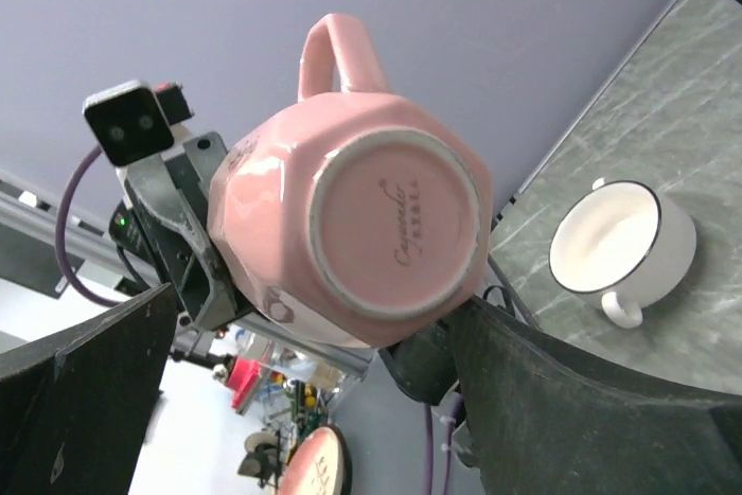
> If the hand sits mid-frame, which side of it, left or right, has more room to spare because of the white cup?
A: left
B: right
A
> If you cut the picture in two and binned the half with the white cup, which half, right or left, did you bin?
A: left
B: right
B
